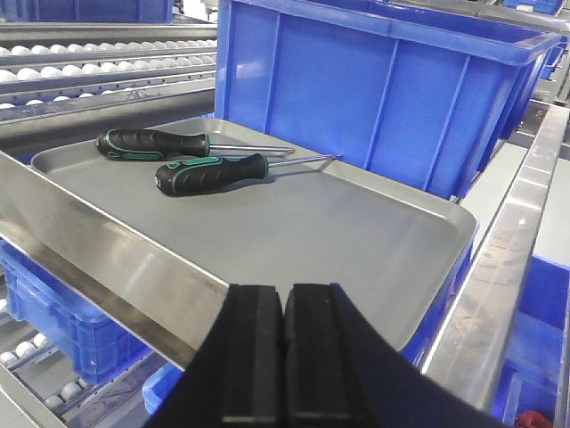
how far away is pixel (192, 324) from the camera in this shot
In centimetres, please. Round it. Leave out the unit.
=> 28
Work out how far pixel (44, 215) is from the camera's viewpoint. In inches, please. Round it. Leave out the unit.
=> 13
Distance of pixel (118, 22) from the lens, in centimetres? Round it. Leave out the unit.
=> 116
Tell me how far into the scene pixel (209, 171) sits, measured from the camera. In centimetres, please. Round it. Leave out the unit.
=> 39
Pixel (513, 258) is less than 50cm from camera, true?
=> Yes
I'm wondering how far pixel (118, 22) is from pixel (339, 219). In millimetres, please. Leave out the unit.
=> 1016
